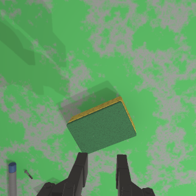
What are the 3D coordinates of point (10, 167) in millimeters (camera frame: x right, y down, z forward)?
(-154, 123, 308)

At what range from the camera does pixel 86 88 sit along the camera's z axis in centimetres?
26.2

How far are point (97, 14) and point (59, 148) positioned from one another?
0.739 feet

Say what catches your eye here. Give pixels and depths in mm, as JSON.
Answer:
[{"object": "sponge", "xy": [102, 126], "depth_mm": 242}, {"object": "bolt", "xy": [28, 174], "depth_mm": 320}, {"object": "marker", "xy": [13, 188], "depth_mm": 324}]

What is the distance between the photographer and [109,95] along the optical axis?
0.856ft

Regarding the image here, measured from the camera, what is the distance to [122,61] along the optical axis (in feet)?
0.80

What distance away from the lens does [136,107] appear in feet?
0.86

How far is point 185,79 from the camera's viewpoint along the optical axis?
0.24 metres

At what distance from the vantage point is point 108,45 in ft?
0.79

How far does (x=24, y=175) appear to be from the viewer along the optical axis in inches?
12.83

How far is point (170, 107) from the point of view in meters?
0.25

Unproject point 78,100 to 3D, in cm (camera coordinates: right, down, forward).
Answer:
(-3.0, 0.5, 27.0)
